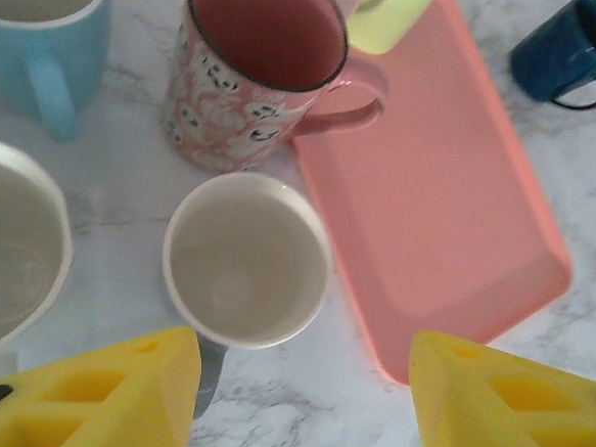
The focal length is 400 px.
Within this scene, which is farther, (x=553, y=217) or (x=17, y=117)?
(x=553, y=217)

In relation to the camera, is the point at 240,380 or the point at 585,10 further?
the point at 585,10

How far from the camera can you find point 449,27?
0.45 m

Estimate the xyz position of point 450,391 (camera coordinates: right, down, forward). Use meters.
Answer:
(0.027, 0.030, 0.070)

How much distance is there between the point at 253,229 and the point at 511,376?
0.596 feet

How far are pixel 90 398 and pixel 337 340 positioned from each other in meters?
0.24

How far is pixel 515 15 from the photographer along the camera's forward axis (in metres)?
0.53

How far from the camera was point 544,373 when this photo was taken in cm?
6.9

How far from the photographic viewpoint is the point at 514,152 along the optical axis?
43.3 cm

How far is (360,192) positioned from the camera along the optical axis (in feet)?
1.12

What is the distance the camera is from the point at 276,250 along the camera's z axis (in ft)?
0.77

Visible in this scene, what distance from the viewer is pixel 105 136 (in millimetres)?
271

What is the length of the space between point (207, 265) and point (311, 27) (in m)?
0.16

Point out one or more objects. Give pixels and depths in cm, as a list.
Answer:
- white mug [247, 260]: 26.9 cm
- marble table [590, 237]: 46.3 cm
- pink patterned mug [253, 84]: 19.1 cm

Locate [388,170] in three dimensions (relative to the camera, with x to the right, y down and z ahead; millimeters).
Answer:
(82, -48, 361)

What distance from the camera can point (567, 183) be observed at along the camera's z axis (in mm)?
473

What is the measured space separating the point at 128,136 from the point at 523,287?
1.246 ft

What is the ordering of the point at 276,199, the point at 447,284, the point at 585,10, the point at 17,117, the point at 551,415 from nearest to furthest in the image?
the point at 551,415, the point at 276,199, the point at 17,117, the point at 447,284, the point at 585,10
